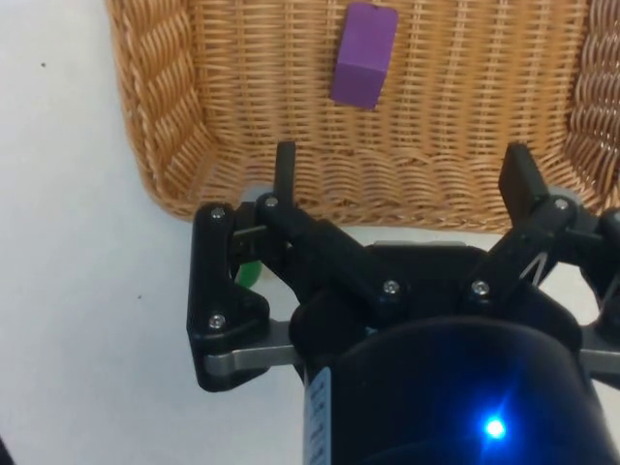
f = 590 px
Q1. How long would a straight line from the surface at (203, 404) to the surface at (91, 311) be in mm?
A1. Estimated: 128 mm.

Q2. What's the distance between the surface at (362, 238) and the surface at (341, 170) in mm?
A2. That's roughly 69 mm.

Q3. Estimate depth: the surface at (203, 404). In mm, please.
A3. Looks like 524 mm.

